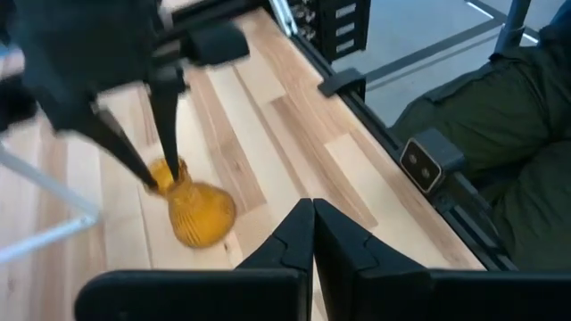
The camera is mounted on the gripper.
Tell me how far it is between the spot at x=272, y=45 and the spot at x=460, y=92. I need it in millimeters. 440 millimeters
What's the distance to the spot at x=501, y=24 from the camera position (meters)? 1.729 meters
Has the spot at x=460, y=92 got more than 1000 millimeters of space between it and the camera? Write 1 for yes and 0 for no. 0
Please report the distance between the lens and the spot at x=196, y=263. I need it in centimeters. 29.9 centimeters
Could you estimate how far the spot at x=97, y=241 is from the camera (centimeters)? 33.0 centimeters
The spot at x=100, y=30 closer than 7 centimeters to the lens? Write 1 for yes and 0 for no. 0
